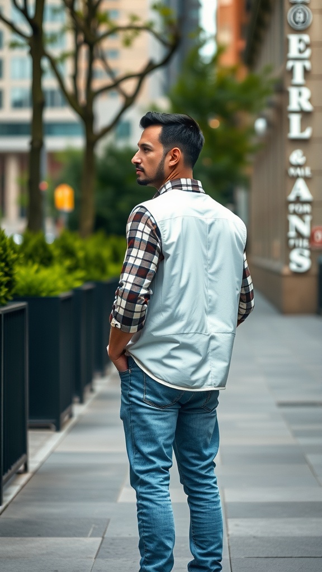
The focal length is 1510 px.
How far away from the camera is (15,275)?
30.7 ft

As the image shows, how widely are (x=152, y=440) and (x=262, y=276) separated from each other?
4492 centimetres

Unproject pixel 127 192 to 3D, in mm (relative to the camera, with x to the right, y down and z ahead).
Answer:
(-1125, -3115, 50228)

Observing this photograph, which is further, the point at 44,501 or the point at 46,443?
the point at 46,443

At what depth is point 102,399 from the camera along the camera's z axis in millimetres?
15558

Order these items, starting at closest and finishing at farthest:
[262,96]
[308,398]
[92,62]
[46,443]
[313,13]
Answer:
[46,443]
[308,398]
[92,62]
[313,13]
[262,96]

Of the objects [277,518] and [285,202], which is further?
[285,202]

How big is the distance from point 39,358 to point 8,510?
3.65 metres

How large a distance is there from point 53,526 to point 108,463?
8.39ft

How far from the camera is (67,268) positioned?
1641 centimetres

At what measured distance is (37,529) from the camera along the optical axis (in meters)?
7.89

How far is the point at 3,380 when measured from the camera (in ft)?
27.9

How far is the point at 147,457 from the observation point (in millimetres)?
5578

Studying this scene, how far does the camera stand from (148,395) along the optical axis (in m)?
5.57

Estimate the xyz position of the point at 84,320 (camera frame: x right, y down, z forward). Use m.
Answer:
(-0.76, 0.34, 14.96)

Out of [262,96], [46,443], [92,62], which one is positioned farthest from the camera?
[262,96]

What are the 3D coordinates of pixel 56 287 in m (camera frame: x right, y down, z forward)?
(-0.86, 0.02, 12.46)

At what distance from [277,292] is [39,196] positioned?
1899 centimetres

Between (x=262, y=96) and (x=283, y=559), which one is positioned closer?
(x=283, y=559)

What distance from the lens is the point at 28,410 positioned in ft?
40.4

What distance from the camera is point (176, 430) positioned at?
5.92m

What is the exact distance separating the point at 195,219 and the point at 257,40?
52476mm

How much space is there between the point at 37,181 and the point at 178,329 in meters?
14.5
